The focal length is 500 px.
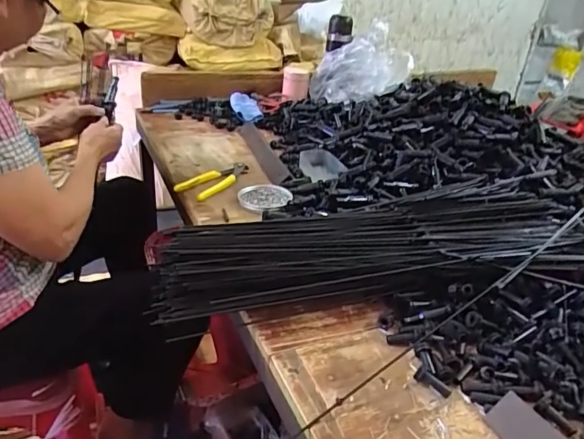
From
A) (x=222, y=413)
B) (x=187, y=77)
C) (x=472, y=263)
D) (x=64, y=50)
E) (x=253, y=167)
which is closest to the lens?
(x=472, y=263)

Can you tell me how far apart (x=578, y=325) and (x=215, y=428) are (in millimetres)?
760

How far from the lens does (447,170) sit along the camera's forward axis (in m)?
0.884

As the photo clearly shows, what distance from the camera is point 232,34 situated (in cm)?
214.6

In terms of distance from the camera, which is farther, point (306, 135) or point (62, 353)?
point (306, 135)

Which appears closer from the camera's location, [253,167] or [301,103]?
[253,167]

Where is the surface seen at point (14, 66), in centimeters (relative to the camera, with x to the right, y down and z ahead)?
(-113.9, -62.6, 201.9)

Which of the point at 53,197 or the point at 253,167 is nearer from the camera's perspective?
the point at 53,197

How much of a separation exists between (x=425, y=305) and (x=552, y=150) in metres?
0.532

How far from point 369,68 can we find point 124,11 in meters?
1.459

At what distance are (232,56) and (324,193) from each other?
5.369 ft

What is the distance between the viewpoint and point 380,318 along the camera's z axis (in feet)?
1.917

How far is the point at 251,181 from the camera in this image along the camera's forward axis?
0.900 metres

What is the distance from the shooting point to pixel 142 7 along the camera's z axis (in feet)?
7.190

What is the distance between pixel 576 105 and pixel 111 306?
3.799ft

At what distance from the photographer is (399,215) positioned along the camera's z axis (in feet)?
2.197

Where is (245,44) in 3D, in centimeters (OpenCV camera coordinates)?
(-20.5, -77.4, 219.8)

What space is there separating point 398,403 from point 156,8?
2.153m

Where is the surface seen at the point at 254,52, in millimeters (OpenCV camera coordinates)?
(-169, -750, 2232)

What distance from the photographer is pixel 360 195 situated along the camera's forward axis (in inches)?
32.31

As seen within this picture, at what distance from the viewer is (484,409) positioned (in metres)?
0.480

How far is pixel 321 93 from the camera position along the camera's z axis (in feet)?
4.126

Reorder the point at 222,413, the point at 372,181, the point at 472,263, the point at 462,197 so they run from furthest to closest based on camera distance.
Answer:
the point at 222,413, the point at 372,181, the point at 462,197, the point at 472,263
